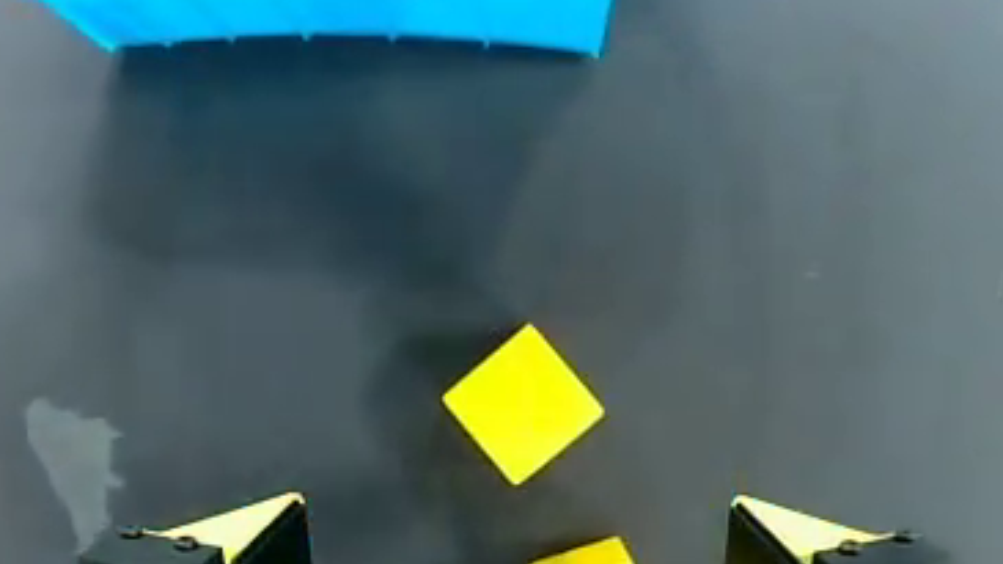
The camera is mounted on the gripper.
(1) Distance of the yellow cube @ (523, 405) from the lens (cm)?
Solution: 14.3
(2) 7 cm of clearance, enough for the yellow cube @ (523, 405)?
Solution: yes
